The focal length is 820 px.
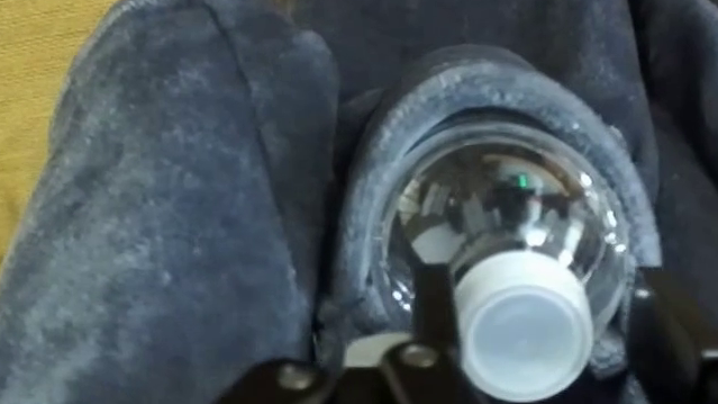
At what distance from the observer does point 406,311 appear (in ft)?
0.625

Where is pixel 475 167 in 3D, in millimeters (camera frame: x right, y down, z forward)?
(28, -8, 194)

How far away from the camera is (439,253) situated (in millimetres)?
188

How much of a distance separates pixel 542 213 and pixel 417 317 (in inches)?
2.23

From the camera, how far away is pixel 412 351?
127mm

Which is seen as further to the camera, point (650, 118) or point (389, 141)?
point (650, 118)

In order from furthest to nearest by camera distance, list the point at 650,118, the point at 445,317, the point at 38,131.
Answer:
the point at 38,131, the point at 650,118, the point at 445,317

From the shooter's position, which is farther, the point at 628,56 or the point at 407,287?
the point at 628,56

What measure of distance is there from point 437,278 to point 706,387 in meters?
0.052

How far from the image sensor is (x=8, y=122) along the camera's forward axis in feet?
2.727

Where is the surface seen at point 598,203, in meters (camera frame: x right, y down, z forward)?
(0.056, 0.000, 0.192)

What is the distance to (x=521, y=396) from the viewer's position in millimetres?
161

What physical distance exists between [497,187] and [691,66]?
260mm

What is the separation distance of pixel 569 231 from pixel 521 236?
13 millimetres

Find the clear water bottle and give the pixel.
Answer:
[507, 181]

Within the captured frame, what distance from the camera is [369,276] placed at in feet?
0.633

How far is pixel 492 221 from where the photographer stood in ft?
0.607

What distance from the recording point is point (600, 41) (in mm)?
407
